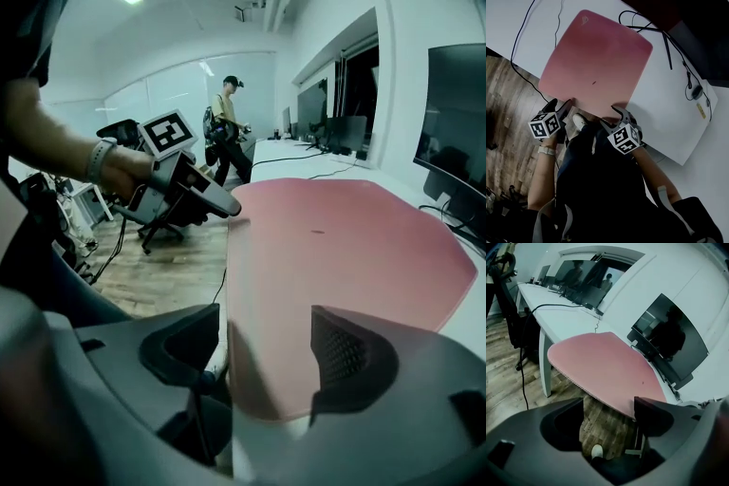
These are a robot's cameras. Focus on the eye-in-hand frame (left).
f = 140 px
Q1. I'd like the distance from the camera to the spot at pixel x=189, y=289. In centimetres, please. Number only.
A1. 101.3

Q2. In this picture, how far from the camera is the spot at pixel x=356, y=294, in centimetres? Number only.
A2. 10.7

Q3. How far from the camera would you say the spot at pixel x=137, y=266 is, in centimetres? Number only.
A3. 123.1

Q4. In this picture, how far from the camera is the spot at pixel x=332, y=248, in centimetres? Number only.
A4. 13.7

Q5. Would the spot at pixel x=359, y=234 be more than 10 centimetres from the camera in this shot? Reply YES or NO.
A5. YES.

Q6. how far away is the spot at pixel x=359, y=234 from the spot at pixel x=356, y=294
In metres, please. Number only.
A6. 0.077

